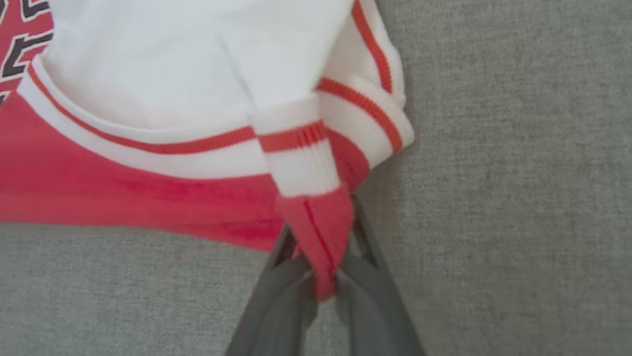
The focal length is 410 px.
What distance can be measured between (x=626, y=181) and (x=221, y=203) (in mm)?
108

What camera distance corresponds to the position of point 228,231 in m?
0.13

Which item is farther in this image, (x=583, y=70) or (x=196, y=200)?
(x=196, y=200)

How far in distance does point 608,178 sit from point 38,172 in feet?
0.60

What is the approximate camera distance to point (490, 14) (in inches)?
4.62

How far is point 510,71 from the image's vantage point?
0.365 ft

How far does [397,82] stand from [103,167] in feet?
0.33

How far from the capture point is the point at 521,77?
11.0 centimetres

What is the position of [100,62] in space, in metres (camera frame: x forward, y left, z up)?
(0.145, 0.075, 0.040)

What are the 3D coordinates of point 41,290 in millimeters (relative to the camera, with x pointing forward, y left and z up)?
(159, 102, -42)

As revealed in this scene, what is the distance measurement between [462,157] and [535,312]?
42mm

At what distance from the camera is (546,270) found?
0.10 m

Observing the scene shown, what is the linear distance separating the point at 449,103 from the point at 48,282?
15.6 centimetres

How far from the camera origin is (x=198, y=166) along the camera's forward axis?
0.12 metres

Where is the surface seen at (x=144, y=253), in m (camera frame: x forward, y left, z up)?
(0.143, 0.057, -0.025)

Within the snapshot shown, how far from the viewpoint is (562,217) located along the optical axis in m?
0.10

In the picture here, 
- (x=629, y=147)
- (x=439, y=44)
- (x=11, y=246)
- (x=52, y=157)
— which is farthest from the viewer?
(x=11, y=246)

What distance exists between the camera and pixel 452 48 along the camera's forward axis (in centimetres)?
11.9

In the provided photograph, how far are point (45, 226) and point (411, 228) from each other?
0.14 m

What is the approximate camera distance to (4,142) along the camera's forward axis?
0.16m

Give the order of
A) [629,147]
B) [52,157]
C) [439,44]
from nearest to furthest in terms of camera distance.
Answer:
[629,147], [439,44], [52,157]

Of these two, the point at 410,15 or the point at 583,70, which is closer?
the point at 583,70

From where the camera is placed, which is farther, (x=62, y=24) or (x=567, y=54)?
(x=62, y=24)
